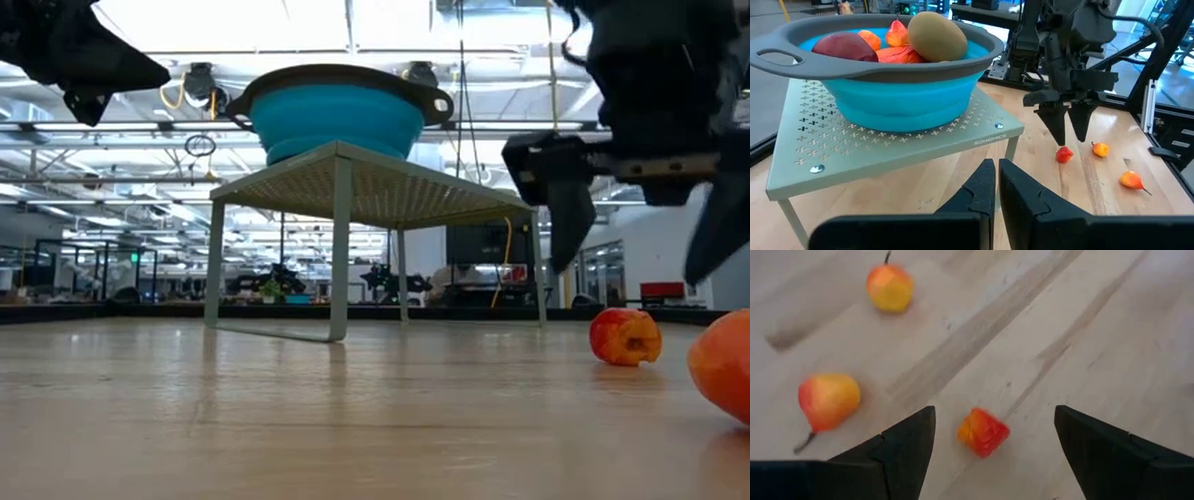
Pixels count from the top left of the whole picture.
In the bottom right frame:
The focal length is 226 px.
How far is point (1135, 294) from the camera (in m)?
0.20
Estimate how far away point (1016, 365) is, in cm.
16.6
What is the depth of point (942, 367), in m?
0.16
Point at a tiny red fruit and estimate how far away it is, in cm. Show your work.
Position in the image: (983, 432)
Endpoints: (964, 418), (998, 445)
Size in the image = √((998 - 964)² + (445 - 418)²) = 43 px
Actual size ≈ 2.5 cm
Depth = focal length · actual size / size in the image = 226 · 2.5 / 43 = 13.1 cm
